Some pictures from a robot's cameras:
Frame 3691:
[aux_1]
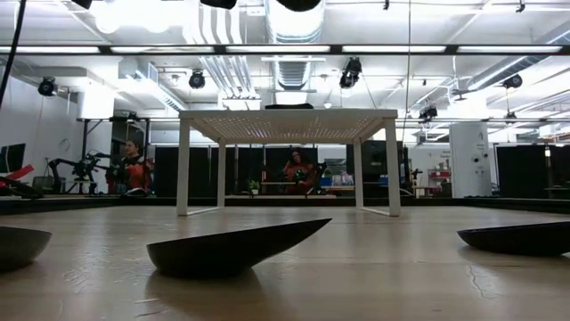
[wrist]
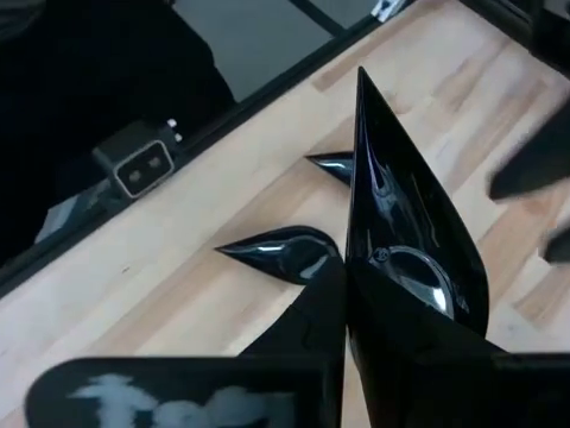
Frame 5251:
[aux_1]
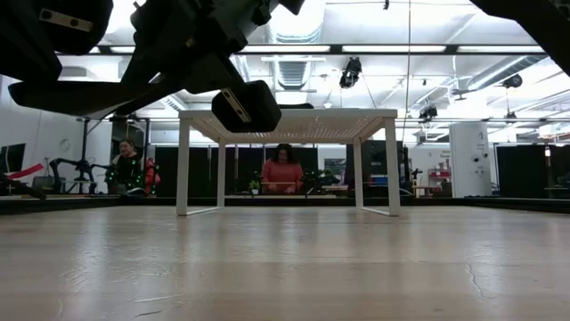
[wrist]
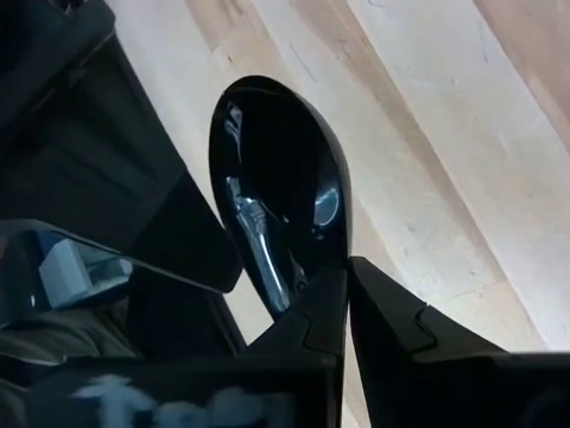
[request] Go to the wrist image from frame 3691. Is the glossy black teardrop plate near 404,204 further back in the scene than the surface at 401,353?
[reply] Yes.
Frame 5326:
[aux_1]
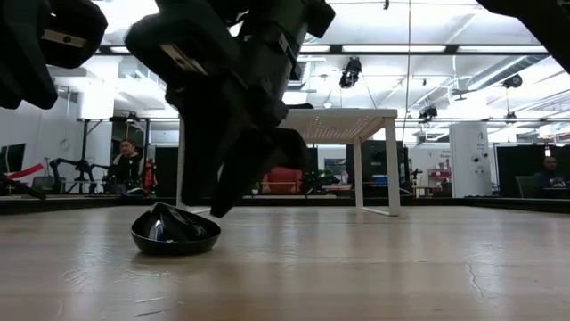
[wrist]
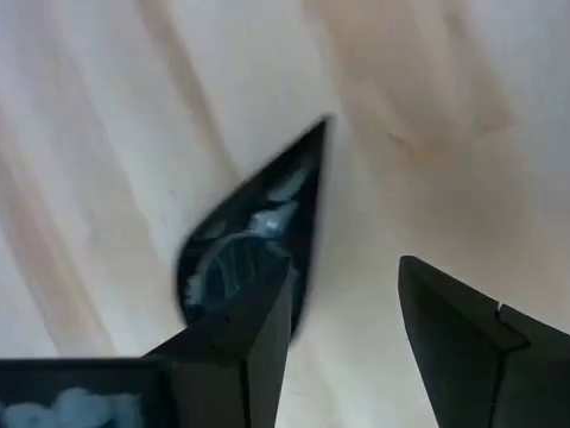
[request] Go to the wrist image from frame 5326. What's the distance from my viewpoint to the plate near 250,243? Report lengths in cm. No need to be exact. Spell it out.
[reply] Twelve centimetres.
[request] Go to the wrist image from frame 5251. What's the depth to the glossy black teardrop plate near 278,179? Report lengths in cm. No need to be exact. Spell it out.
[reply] Twelve centimetres.
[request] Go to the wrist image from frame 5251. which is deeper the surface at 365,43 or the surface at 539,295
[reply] The surface at 365,43.
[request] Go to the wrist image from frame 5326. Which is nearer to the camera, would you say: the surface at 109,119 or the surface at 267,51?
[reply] The surface at 267,51.
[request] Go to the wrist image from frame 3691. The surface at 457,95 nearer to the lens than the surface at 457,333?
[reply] No.
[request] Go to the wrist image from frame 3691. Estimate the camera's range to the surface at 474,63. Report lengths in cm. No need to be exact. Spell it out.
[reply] Forty-two centimetres.
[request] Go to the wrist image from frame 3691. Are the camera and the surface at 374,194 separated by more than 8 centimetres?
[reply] Yes.
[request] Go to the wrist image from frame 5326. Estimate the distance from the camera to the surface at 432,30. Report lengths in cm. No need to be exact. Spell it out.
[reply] Eleven centimetres.
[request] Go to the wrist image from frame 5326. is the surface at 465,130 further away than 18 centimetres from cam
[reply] No.
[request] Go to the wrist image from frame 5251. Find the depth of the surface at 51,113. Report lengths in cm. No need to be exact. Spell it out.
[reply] Nine centimetres.
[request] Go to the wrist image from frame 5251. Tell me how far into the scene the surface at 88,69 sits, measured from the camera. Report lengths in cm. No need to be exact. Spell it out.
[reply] Nine centimetres.
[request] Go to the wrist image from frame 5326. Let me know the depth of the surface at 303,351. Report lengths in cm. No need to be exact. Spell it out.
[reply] Fourteen centimetres.
